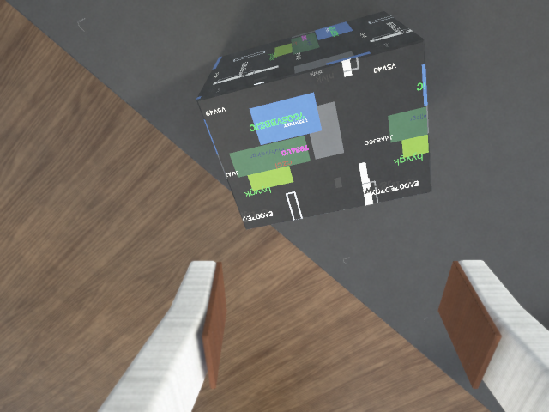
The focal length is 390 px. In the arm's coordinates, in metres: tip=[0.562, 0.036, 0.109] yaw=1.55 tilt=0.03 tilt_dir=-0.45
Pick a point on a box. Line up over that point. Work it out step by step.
Box: pixel (322, 120)
Where the gripper would land: (313, 145)
Error right in the picture ≈ 0.004 m
Error up in the picture ≈ 0.012 m
Picture right, in the arm's axes = (cos(yaw), sin(yaw)) = (cos(1.55), sin(1.55)) = (0.021, 1.000)
Picture up, in the arm's axes = (-sin(yaw), cos(yaw)) = (-1.000, 0.021)
Move = error right · picture right + error up · picture up = 0.004 · (0.021, 1.000) + 0.012 · (-1.000, 0.021) = (-0.012, 0.004) m
Target = tip + move = (0.562, 0.036) + (-0.012, 0.004) = (0.550, 0.040) m
Length of the move = √((-0.012)² + 0.004²) = 0.013 m
Lined up already (within 0.02 m)? 0.013 < 0.02, so yes
